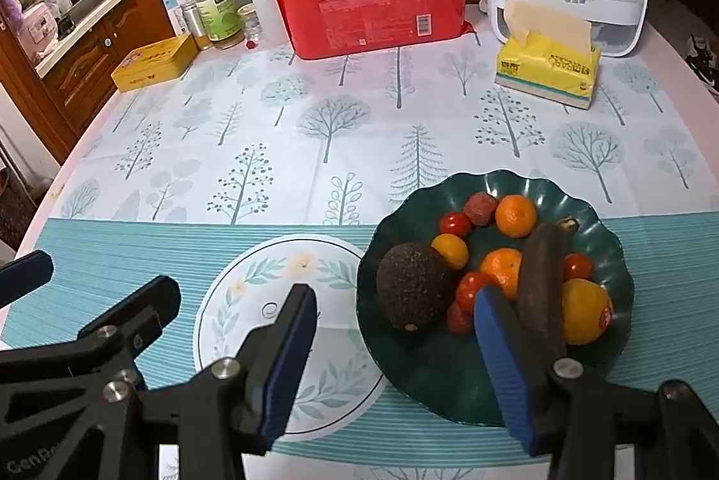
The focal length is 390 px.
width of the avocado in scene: 63 mm
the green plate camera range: 301 mm
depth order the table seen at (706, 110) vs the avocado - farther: the table
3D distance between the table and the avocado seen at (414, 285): 519 mm
